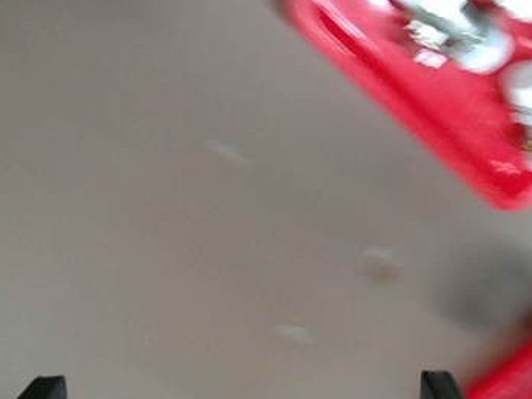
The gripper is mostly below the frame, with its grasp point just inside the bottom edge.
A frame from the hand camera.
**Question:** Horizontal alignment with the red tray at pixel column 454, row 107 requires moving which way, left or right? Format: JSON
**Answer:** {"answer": "right"}

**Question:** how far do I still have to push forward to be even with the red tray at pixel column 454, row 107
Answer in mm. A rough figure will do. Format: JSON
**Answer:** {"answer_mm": 370}

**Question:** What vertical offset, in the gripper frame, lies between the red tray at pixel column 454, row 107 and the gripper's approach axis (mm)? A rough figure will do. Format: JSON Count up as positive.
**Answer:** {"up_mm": 76}

